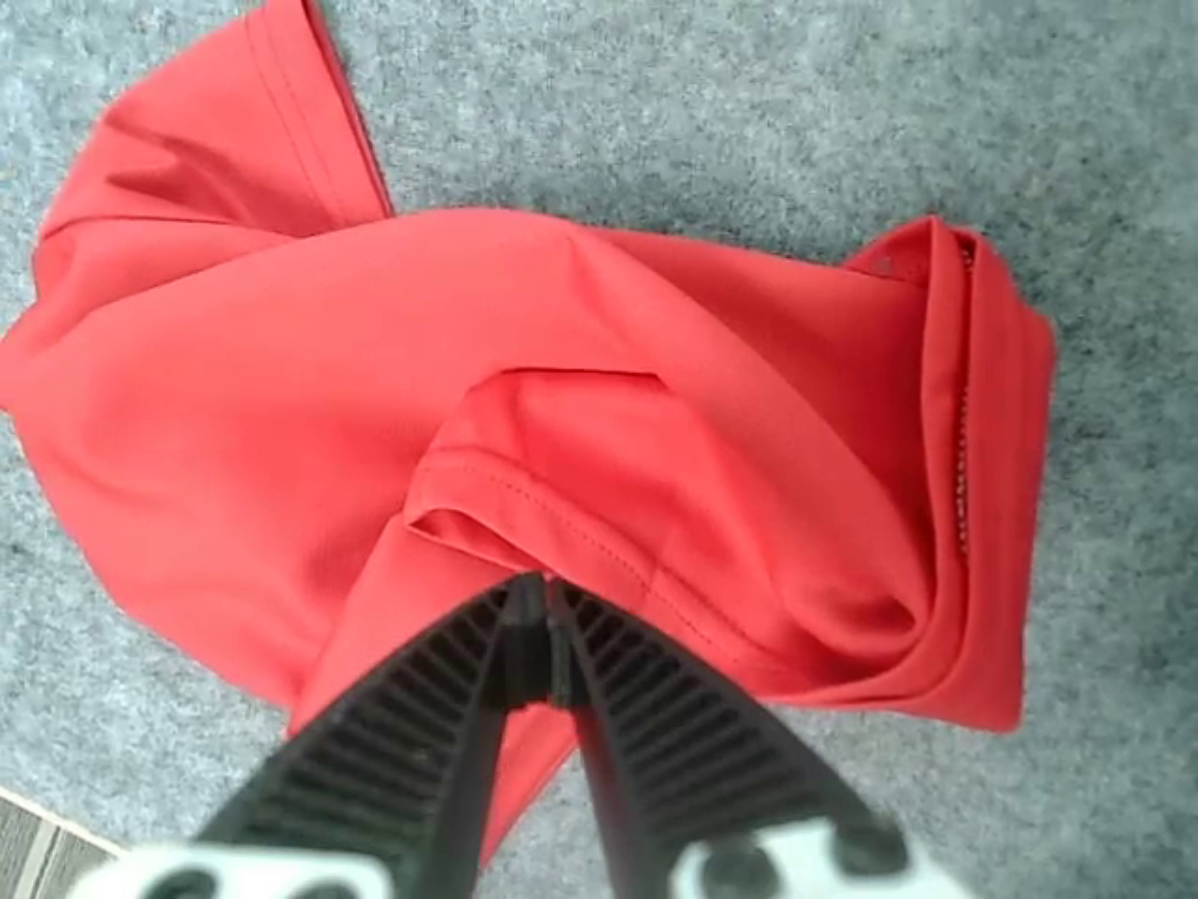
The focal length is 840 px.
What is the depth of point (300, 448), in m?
0.205
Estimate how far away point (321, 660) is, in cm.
18.9
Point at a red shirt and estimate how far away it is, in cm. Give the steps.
Position in the image: (309, 412)
Endpoints: (35, 273), (1023, 613)
Size in pixels = √((1023 - 35)² + (613 - 273)²) = 1045 px
Physical size ≈ 23.9 cm
Depth = focal length · physical size / size in pixels = 840 · 23.9 / 1045 = 19.2 cm
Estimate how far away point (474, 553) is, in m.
0.189
